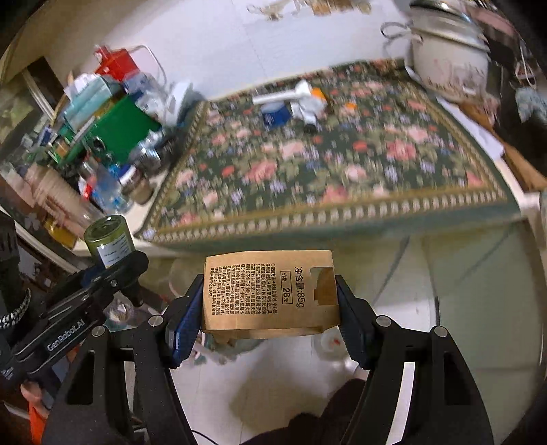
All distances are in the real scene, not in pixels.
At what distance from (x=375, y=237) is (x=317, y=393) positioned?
2.847 feet

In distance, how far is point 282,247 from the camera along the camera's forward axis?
30.1 cm

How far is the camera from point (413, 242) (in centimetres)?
30.1

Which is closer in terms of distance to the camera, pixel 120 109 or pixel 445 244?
pixel 445 244

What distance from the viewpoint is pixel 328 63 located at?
500 mm

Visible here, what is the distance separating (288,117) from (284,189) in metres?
0.22

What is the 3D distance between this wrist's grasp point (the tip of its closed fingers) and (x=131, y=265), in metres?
0.11

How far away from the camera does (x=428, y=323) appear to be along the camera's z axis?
26.86 inches

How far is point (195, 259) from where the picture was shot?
445 mm

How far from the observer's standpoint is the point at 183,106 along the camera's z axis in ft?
1.77

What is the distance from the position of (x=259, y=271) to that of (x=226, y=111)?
0.67 m

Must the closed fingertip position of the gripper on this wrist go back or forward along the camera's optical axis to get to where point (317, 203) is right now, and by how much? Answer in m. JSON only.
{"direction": "forward", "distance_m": 0.164}

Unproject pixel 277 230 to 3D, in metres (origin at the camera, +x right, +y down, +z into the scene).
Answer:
(0.014, 0.007, 0.291)

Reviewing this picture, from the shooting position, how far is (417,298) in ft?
2.50

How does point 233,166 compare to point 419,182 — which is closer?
point 419,182

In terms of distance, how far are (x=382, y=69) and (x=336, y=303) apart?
0.69 m

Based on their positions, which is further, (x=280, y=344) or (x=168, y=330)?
(x=280, y=344)

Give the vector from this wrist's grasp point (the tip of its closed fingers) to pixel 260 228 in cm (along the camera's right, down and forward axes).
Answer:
(-1.1, -3.2, 17.3)

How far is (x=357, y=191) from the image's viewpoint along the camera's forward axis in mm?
280

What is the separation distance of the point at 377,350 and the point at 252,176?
1.140 feet

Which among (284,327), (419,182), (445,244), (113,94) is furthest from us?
(113,94)

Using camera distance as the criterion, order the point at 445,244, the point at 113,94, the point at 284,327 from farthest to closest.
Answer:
the point at 113,94
the point at 445,244
the point at 284,327

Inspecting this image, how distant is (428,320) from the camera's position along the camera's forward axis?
690mm

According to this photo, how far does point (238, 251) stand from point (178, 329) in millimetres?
255

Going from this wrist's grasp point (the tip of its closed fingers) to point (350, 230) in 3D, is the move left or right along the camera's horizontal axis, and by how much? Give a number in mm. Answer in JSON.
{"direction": "right", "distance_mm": 108}

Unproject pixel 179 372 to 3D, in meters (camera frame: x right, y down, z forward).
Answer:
(-0.513, 0.857, 0.922)

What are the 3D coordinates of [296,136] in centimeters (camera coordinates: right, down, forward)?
(6.1, -18.4, 40.2)
